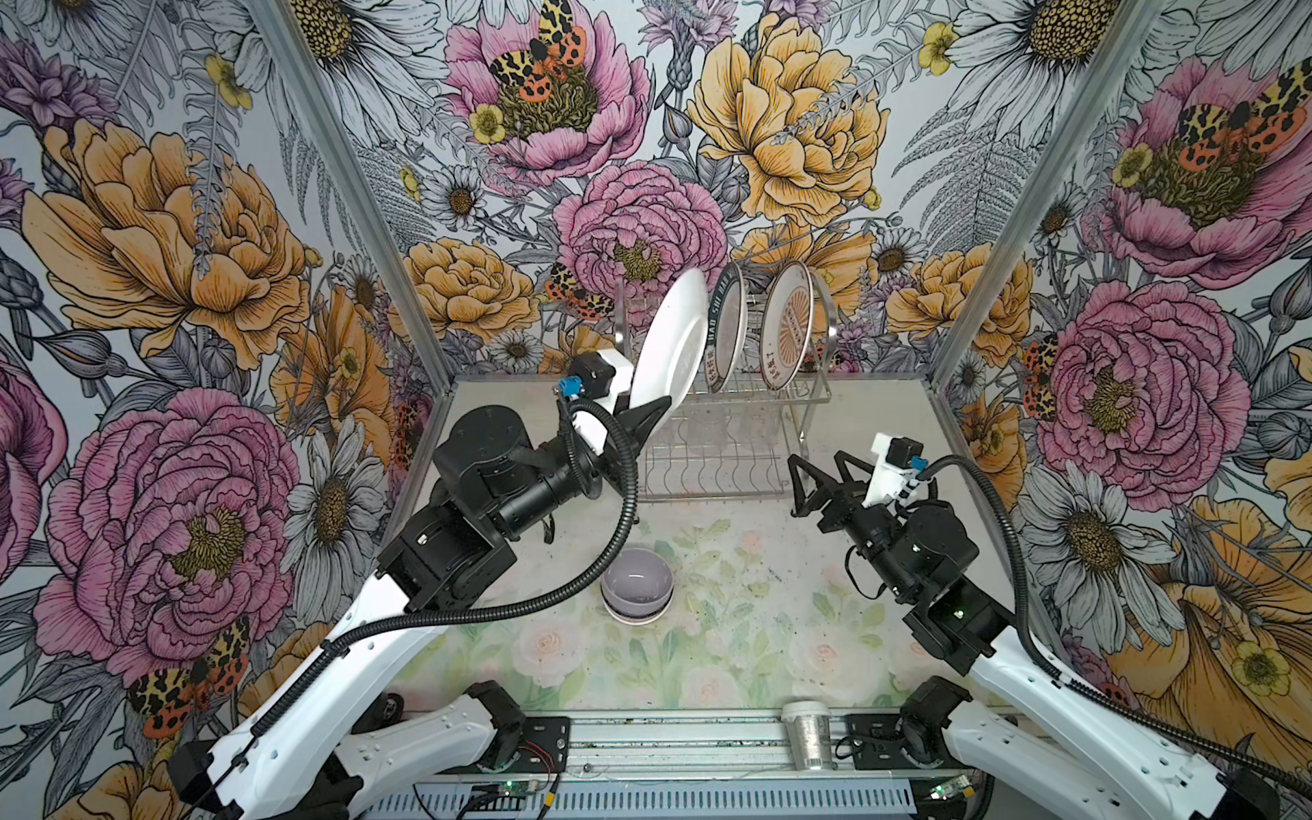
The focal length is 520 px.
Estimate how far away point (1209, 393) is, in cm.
65.2
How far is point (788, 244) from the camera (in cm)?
103.2
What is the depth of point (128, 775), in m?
0.539
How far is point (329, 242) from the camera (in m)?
0.874
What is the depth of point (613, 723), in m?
0.786
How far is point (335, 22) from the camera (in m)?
0.756
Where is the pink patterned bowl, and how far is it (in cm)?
(625, 620), 80.7 cm
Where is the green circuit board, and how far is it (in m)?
(511, 788), 0.716 m
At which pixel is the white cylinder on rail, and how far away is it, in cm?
(810, 734), 72.2 cm
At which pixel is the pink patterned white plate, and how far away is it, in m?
(784, 322), 0.863 m
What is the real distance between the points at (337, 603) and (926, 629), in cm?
90.4
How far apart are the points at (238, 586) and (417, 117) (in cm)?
75.2
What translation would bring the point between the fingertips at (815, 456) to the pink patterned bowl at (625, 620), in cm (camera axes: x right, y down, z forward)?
-26.9, 26.0, 9.3
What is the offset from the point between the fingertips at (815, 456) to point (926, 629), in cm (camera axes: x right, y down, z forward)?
7.2, 17.4, -16.4
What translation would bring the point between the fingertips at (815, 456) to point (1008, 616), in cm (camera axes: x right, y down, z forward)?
15.3, 15.6, -17.4
